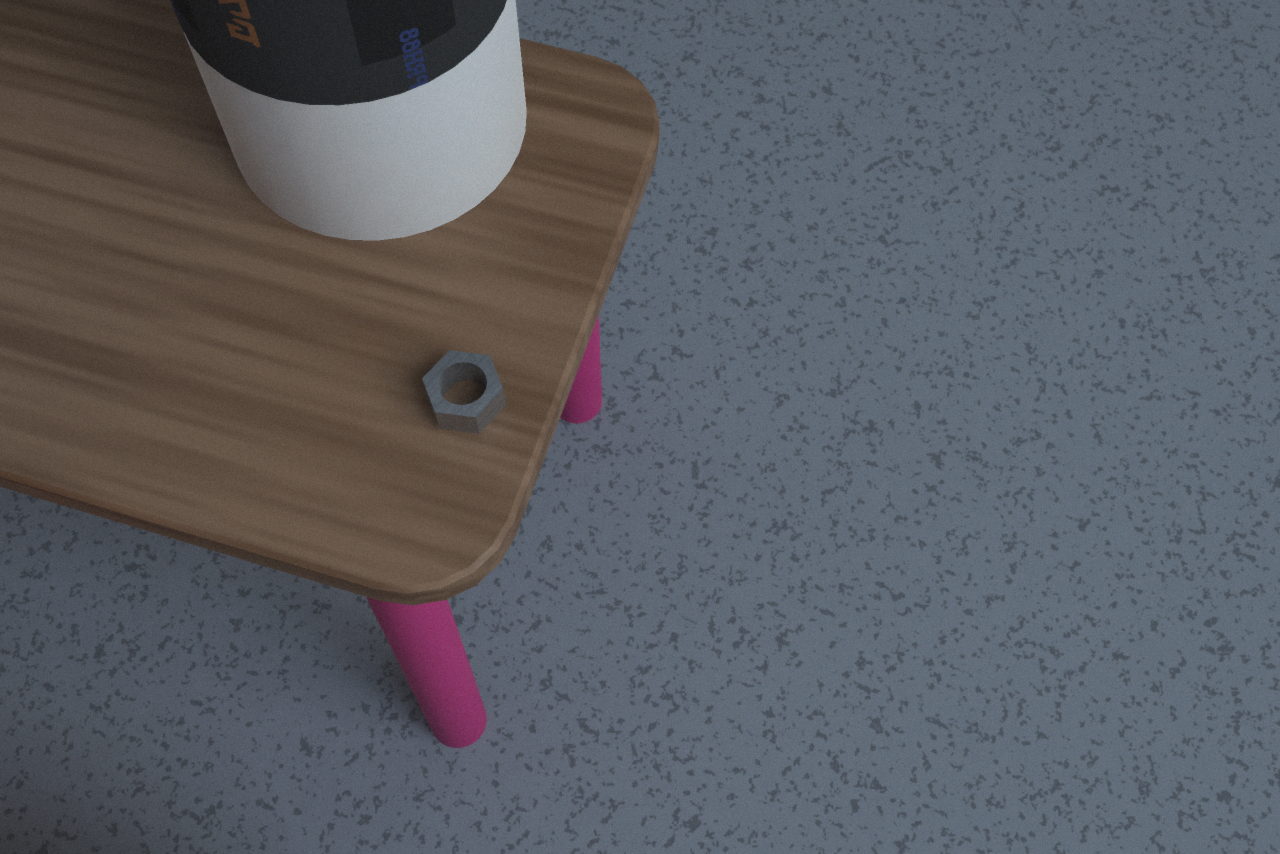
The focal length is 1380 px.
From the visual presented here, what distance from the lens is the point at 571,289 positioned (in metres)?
0.265

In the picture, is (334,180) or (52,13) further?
(52,13)

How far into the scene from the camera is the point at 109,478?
24.6cm

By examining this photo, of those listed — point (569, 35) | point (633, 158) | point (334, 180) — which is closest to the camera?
point (334, 180)

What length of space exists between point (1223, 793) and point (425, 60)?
27.4 cm

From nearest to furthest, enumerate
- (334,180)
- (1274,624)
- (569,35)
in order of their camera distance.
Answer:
(334,180) < (1274,624) < (569,35)

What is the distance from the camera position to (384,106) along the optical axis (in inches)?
9.31

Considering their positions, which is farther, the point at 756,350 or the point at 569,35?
the point at 569,35

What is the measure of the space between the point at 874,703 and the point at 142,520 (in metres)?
0.203

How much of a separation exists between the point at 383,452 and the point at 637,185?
0.075 m

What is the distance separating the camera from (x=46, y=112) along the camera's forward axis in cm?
28.3

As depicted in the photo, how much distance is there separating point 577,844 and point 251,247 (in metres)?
0.173

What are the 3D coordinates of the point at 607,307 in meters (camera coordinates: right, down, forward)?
(-0.010, -0.037, 0.423)

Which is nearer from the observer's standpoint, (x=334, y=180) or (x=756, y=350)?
(x=334, y=180)

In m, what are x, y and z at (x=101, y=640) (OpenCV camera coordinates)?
(-0.146, 0.058, 0.374)

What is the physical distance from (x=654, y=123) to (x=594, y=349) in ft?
0.327

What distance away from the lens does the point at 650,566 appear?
0.385 metres

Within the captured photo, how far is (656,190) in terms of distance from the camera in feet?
1.454

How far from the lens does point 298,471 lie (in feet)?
0.810

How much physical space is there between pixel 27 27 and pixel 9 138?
0.030 meters

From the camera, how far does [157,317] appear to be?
0.857ft

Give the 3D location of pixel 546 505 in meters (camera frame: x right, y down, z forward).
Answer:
(-0.027, 0.022, 0.393)

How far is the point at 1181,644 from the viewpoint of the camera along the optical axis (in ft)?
1.232
